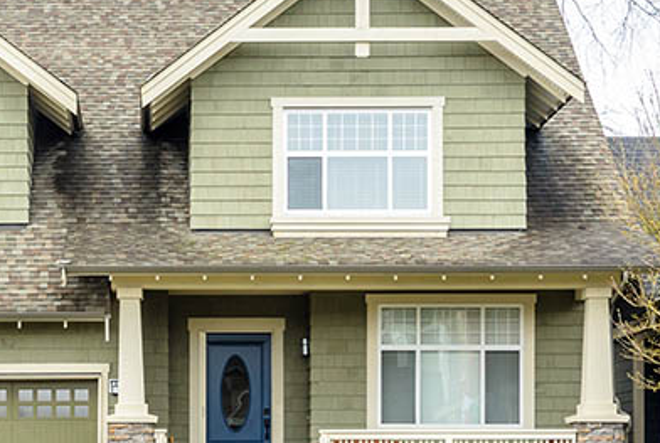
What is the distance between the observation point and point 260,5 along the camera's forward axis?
2072 centimetres

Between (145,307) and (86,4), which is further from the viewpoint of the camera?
(86,4)

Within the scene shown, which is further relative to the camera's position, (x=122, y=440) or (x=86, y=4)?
(x=86, y=4)

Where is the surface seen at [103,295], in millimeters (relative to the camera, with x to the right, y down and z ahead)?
(-2695, 884, 20337)

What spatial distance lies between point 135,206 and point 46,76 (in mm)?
2030

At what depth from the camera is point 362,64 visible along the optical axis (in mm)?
21232

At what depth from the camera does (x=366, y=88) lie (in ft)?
69.7

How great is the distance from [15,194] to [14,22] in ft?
12.4

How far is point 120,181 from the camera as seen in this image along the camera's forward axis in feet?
72.0

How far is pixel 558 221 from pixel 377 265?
3024 mm

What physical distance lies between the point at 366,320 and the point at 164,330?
96.9 inches

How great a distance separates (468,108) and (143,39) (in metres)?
5.32

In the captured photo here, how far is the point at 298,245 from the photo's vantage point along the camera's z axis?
2053 cm

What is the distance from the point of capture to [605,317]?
20.1 meters

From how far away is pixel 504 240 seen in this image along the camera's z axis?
20.9 meters

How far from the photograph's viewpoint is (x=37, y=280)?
20.4 meters

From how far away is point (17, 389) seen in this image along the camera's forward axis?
20568mm

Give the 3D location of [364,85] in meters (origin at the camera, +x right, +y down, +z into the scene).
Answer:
(0.42, -1.69, 21.25)

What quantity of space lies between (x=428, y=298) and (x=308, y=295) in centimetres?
149

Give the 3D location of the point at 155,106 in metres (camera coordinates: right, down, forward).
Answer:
(-2.18, -1.43, 21.36)
